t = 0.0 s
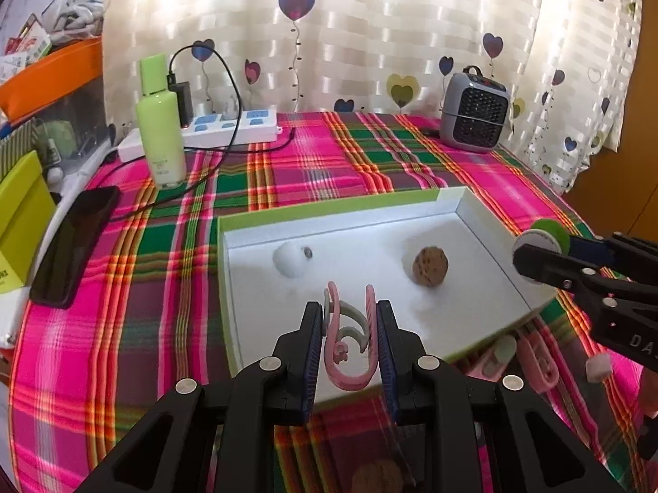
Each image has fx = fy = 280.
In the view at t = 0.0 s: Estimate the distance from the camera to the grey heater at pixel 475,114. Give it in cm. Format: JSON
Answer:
{"value_cm": 38.4}
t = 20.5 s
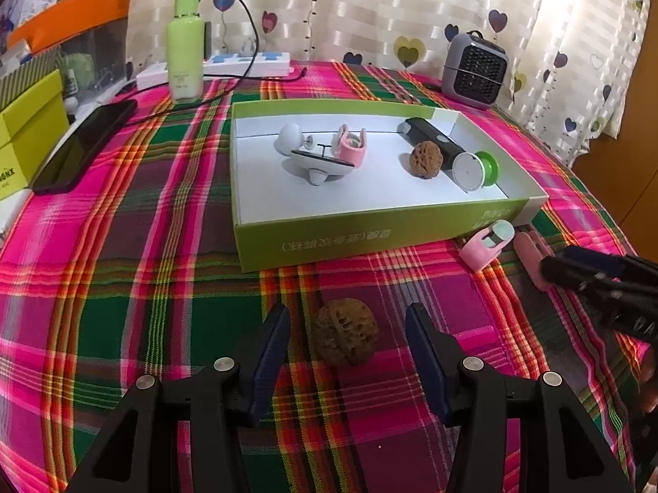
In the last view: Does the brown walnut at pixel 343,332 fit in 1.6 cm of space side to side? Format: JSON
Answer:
{"value": false}
